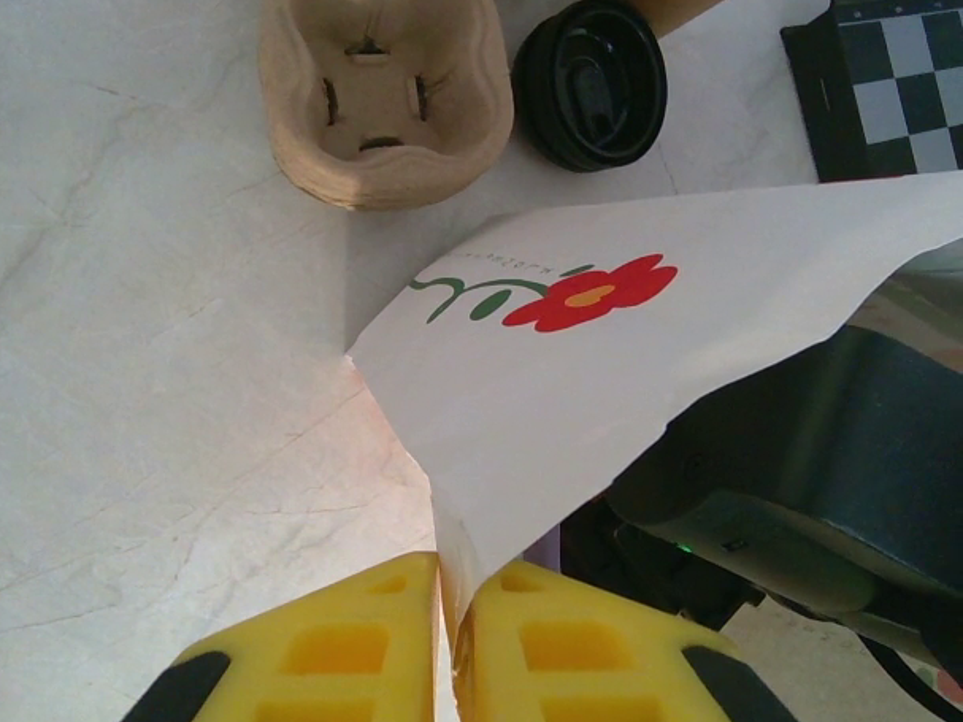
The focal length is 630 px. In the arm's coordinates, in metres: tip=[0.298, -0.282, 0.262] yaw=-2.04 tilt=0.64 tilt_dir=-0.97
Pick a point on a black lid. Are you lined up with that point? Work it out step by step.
Black lid: pixel (590, 72)
Where the gripper would land, going straight down: (291, 462)
Error right in the image ≈ 0.161 m
Error up in the image ≈ 0.218 m
Image right, in the arm's axes = (cos(yaw), sin(yaw)) = (cos(-2.04), sin(-2.04)) = (-0.452, -0.892)
Image up, in the arm's axes = (-sin(yaw), cos(yaw)) = (0.892, -0.452)
Move = error right × image right + error up × image up = 0.161 × (-0.452, -0.892) + 0.218 × (0.892, -0.452) = (0.122, -0.242) m
Goal = tip + move = (0.298, -0.282) + (0.122, -0.242) = (0.420, -0.524) m
Distance to move = √(0.122² + (-0.242)²) = 0.271 m
Lined up (within 0.02 m)? 0.271 ≥ 0.02, so no
